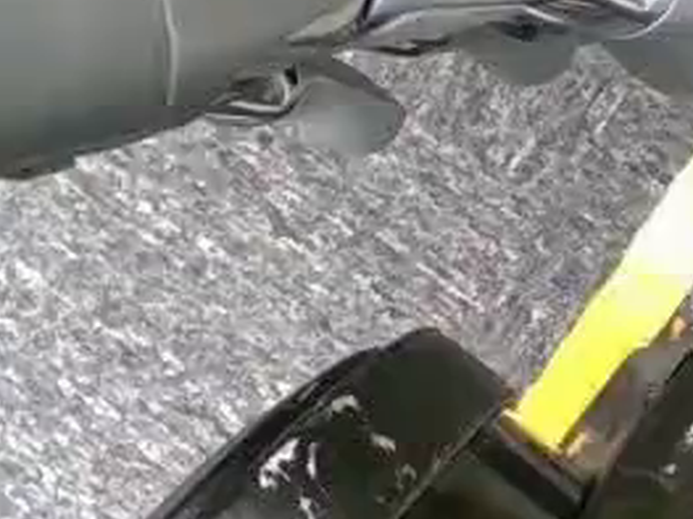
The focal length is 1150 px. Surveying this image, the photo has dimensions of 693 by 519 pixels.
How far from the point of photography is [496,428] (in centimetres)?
14.9

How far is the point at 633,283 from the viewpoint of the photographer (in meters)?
0.637

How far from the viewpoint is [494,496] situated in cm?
13.8

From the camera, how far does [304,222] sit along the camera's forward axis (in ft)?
2.273

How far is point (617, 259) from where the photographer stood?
642 millimetres

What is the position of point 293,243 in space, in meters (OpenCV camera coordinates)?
(-0.028, -0.008, 0.694)

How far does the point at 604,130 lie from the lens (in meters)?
0.649

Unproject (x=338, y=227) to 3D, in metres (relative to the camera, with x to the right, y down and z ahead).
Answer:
(-0.002, -0.017, 0.687)

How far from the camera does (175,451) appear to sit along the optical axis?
711 millimetres

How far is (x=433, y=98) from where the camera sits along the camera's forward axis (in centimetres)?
67.6

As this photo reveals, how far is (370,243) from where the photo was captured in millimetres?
681

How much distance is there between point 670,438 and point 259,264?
0.551 m

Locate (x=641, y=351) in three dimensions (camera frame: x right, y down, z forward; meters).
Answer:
(0.167, 0.052, 0.628)
